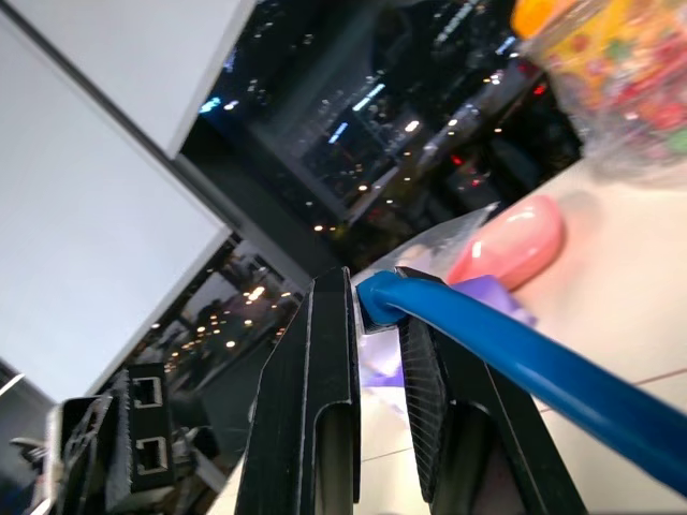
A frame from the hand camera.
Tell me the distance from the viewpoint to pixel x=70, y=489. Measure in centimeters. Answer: 15.9 centimeters.
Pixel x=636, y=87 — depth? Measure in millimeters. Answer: 355 millimeters.
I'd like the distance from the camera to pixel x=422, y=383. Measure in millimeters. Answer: 73 millimeters.
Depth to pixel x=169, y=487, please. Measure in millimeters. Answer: 151 millimeters.
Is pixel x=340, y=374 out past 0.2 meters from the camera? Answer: No.
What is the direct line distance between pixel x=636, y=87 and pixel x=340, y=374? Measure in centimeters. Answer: 41.6 centimeters.
